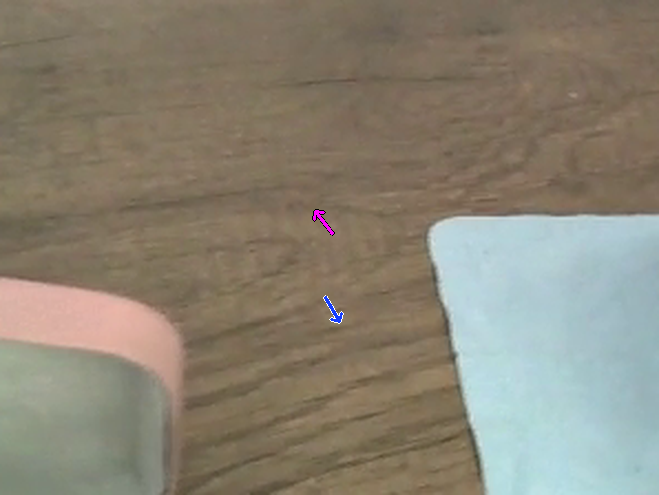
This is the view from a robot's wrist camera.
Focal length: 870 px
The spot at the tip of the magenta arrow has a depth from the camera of two hundred eighty-seven millimetres.
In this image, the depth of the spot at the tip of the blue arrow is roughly two hundred sixty-five millimetres.
